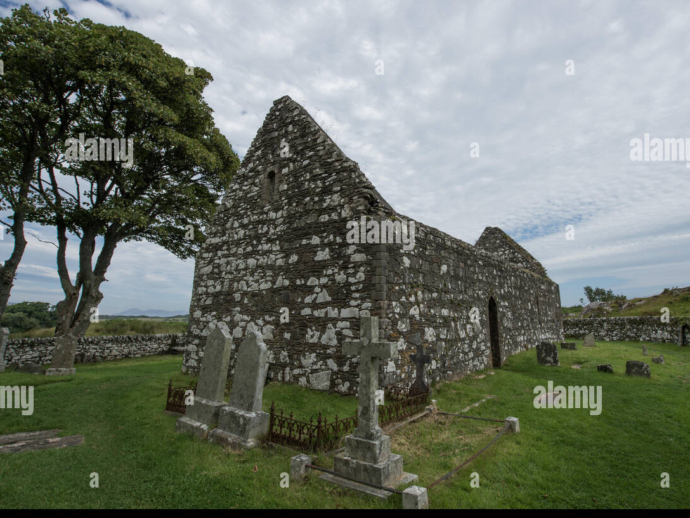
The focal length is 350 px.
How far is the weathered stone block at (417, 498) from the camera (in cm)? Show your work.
Edges: (401, 496), (428, 497)
Actual size ≈ 28.6 cm
Size in pixels = √((428 - 401)² + (497 - 496)²) = 27 px
Depth = focal length · actual size / size in pixels = 350 · 28.6 / 27 = 370.7 cm
